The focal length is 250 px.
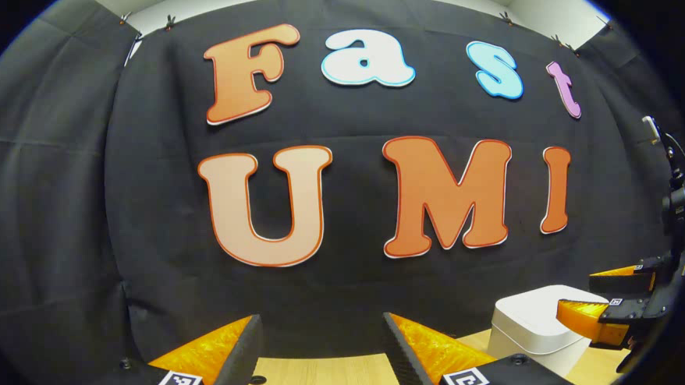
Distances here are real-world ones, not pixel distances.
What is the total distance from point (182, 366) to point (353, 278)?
1.682ft

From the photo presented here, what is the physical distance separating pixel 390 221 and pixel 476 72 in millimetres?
582

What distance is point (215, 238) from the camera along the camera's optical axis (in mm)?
511

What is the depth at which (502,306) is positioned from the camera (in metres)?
0.374

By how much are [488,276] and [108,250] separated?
96.8 centimetres

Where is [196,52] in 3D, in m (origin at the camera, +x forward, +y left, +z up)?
(0.528, 0.404, 0.478)

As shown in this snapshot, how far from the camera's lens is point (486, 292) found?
0.566 meters

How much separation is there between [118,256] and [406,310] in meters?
0.738

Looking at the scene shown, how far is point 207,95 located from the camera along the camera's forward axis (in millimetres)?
532

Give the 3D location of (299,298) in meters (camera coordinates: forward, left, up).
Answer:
(0.533, 0.097, -0.282)

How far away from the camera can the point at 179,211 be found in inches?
19.42

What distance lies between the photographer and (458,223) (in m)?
0.569

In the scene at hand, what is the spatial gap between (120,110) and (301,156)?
53.2 cm

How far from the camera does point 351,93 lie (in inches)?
21.89

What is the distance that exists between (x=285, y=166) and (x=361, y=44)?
43.7 centimetres

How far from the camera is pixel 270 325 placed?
20.74 inches

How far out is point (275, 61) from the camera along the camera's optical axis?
549 millimetres

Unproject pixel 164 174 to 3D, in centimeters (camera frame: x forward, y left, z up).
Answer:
(48.6, 42.2, 5.9)
